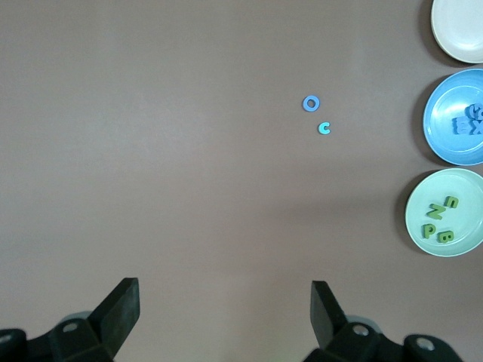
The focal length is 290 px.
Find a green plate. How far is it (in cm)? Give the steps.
Location: (445, 205)
Edges: (444, 170), (444, 256)
Span in pixels = 256 - 170 = 86 px
Actual span ≈ 19.3 cm
Depth = focal length · actual span / span in pixels = 290 · 19.3 / 86 = 65.1 cm
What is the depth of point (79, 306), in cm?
68.6
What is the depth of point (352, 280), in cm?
67.9
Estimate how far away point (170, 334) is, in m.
0.697
